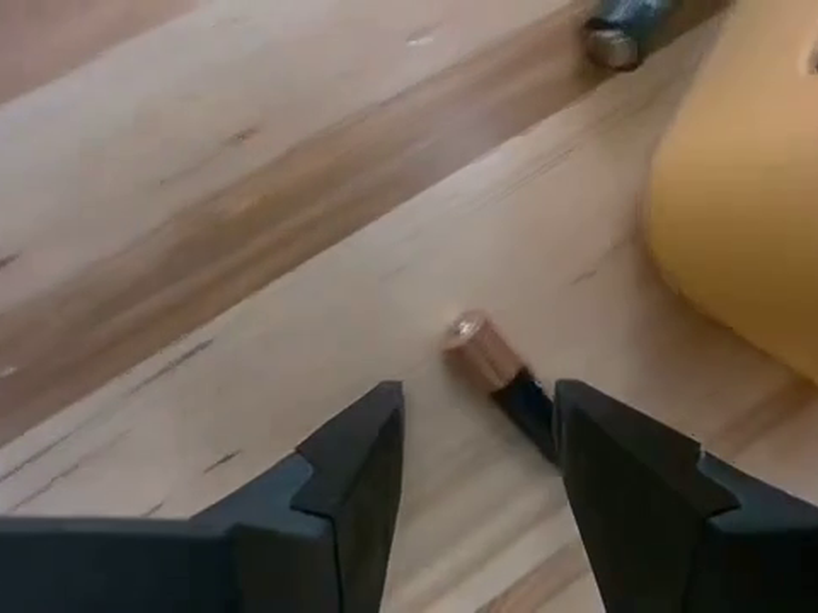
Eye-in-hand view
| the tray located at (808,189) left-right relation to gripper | Right |
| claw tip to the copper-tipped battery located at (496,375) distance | 0.7 cm |
